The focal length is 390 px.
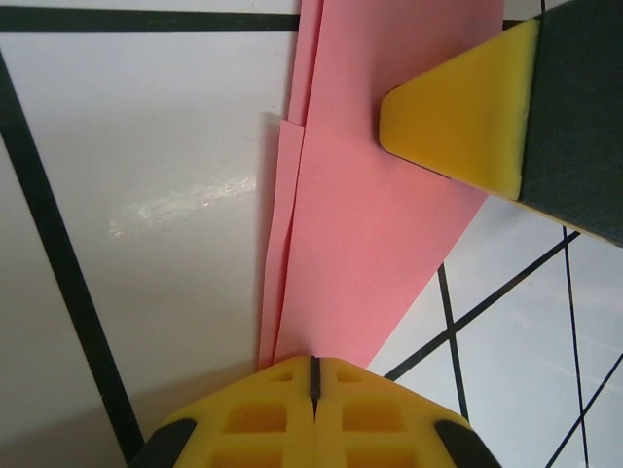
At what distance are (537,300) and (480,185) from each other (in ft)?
0.385

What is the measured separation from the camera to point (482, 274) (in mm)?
144

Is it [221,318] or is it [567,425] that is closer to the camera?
[221,318]

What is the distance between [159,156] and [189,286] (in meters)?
0.026

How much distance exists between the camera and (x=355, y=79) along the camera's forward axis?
102 mm

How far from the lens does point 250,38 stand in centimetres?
8.5

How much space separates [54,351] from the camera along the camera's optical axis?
0.065 m

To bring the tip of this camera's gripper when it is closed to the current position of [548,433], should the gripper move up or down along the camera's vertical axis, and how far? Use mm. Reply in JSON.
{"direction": "down", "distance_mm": 61}

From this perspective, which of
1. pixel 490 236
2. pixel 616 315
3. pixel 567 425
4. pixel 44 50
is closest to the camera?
pixel 44 50

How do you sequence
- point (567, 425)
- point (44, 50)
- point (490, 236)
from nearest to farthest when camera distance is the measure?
point (44, 50) < point (490, 236) < point (567, 425)

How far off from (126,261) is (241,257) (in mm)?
24

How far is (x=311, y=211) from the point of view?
95 mm

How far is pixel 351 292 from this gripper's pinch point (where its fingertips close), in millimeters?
24

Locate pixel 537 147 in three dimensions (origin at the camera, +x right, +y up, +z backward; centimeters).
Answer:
(4.6, 1.8, -7.7)

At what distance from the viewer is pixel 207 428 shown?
0.062m

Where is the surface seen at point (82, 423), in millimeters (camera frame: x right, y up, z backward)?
(-40, -33, -68)

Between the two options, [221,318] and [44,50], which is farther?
[221,318]

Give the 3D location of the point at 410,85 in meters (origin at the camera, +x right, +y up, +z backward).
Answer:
(0.025, 0.037, -0.094)

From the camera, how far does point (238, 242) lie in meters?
0.085

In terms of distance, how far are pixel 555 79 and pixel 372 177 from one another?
47 mm

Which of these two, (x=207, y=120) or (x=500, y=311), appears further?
(x=500, y=311)

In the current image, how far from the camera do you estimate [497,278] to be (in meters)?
0.151

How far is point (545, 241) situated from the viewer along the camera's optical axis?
175mm

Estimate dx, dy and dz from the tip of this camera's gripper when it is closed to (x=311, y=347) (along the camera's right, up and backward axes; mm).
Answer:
(-1, 6, -3)

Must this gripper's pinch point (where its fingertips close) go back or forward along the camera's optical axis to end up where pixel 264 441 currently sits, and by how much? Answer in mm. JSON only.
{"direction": "back", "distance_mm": 34}

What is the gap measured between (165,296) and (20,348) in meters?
0.024

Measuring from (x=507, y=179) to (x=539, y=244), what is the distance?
4.44 inches
